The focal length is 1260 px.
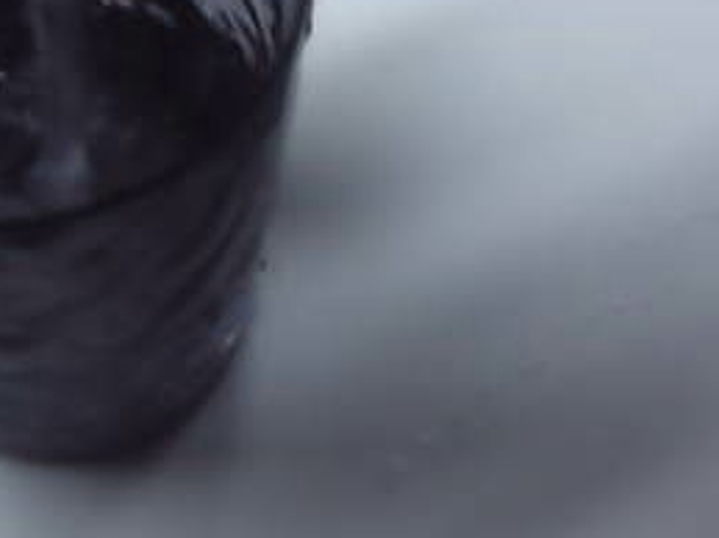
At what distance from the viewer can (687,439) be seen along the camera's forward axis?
237mm

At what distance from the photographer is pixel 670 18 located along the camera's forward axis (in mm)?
275

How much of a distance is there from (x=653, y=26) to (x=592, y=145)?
0.109 feet

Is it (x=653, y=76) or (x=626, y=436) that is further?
(x=653, y=76)

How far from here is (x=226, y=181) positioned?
14.6 centimetres

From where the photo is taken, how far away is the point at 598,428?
0.23 m

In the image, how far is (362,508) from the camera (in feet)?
0.73

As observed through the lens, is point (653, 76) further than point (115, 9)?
Yes

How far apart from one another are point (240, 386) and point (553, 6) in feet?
0.36

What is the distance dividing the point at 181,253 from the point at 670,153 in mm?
139

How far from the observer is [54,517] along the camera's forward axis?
0.704 feet

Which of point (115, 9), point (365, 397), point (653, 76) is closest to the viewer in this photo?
point (115, 9)

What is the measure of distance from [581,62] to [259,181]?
12.4 cm

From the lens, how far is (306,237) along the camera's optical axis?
24.3cm

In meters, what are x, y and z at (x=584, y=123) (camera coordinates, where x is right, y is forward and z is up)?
(0.045, 0.262, 0.030)

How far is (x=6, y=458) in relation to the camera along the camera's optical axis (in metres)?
0.22

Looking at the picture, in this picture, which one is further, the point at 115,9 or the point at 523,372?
the point at 523,372

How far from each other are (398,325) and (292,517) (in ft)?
0.14

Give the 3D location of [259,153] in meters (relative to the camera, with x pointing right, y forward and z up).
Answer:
(-0.012, 0.152, 0.014)

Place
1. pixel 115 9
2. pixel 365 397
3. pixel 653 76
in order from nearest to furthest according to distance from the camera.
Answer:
1. pixel 115 9
2. pixel 365 397
3. pixel 653 76

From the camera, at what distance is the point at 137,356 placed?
0.17 meters

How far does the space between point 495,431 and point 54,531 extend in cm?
8.1

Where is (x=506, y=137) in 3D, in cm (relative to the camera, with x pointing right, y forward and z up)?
(2.9, 25.8, 2.7)
